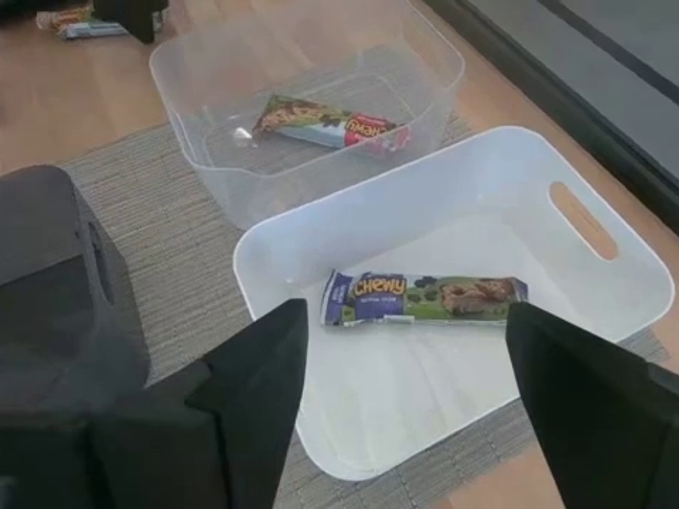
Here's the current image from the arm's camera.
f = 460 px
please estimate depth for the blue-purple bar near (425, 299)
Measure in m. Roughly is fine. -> 0.28 metres.
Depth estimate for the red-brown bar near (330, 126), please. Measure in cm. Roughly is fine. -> 37 centimetres.
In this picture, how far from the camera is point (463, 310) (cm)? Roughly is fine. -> 28 centimetres.
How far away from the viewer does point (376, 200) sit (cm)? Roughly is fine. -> 28 centimetres.
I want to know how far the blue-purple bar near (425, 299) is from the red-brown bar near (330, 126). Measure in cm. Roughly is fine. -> 17 centimetres.
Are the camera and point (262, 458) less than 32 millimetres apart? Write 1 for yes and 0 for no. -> 0
